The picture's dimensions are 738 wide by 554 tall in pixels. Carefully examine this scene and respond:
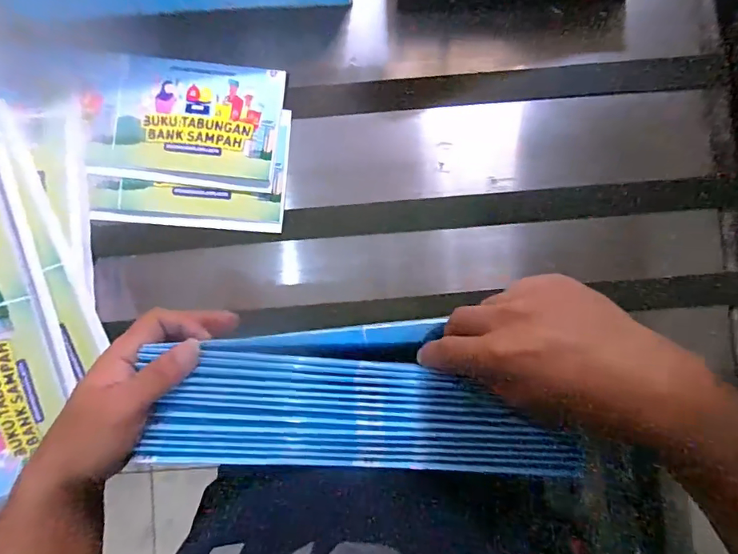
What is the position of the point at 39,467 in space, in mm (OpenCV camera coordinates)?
(-209, 121, 298)

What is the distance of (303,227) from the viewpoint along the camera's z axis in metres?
0.44

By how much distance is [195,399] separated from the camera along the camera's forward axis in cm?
32.1

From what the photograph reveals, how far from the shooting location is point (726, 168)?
0.42 meters

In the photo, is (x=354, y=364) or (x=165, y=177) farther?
(x=165, y=177)

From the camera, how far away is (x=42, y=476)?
29.7 cm

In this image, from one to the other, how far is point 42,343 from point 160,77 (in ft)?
0.86

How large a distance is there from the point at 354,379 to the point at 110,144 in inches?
12.71

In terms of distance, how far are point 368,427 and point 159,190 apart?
0.29 m

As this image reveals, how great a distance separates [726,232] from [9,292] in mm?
638

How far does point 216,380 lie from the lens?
0.32 m

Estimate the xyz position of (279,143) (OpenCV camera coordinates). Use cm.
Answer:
(-8.4, -12.4, 43.4)

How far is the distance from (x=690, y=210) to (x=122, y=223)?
0.56 meters

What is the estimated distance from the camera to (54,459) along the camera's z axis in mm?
299

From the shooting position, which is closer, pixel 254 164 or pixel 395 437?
pixel 395 437

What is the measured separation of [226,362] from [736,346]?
0.45 metres

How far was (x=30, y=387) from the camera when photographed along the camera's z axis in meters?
0.40

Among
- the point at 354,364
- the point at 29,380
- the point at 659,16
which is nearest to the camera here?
the point at 354,364

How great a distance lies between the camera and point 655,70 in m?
0.43

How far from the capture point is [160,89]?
1.449 ft

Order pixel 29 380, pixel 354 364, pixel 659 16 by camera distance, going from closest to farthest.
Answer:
1. pixel 354 364
2. pixel 29 380
3. pixel 659 16

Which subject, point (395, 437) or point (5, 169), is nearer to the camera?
point (395, 437)

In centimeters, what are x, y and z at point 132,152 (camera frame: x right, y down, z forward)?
(-22.0, -11.6, 43.6)
